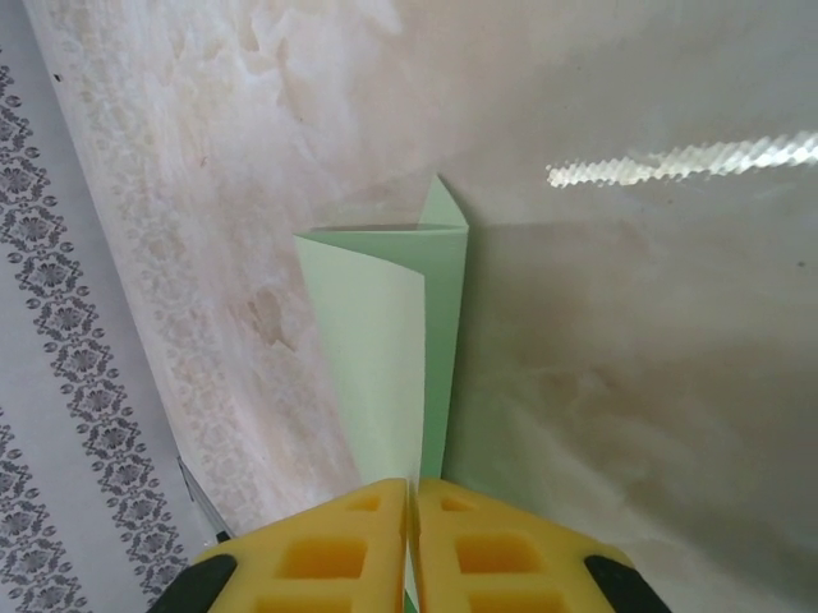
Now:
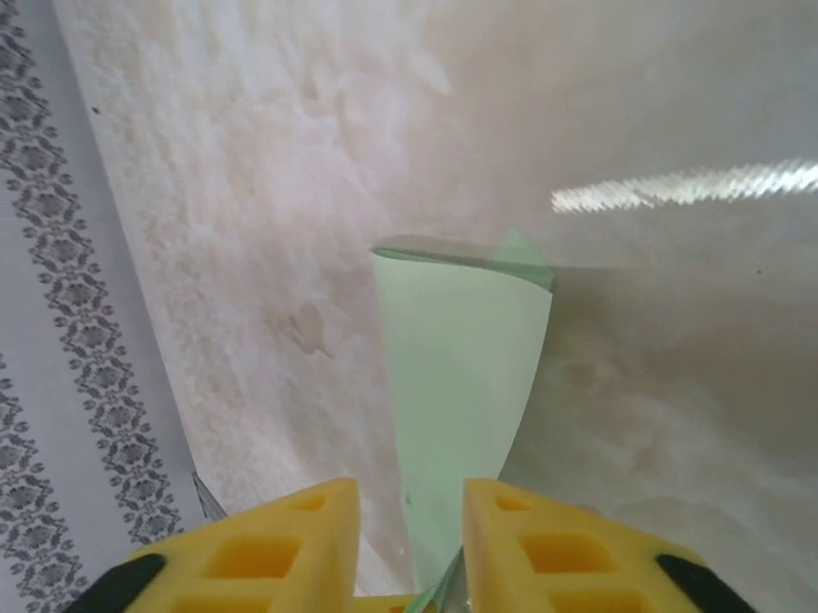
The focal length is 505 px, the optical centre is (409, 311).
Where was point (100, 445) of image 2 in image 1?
[80, 429]
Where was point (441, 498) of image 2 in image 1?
hidden
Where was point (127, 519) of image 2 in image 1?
[110, 504]
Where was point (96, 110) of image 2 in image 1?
[57, 77]
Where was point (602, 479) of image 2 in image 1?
[584, 508]
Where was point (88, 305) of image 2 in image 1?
[62, 286]
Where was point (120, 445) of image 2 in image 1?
[101, 429]
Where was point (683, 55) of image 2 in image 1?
out of view
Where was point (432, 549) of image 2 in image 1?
hidden
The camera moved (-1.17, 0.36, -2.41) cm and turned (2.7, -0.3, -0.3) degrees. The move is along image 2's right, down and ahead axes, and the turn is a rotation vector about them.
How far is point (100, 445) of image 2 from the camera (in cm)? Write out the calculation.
Same point in image 1: (80, 429)
Lens distortion: small
Corrected for the turn = (80, 429) rotated by (-2.7, 0.3, 0.3) degrees = (79, 452)
Shift in x = 79 - 100 = -21 px
Pixels from centre = 79 - 409 = -330 px
Depth = (focal length * move right - pixels from centre * move ahead) / shift = (505 * (-1.17) - (-330) * (-2.41)) / (-21) = (-590.85 - 795.3) / (-21) = -1386.15 / (-21) = 66.0 cm
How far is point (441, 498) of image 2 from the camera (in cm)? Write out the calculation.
Same point in image 1: hidden, so can't triangulate
Estimated depth ~ 18.9 cm
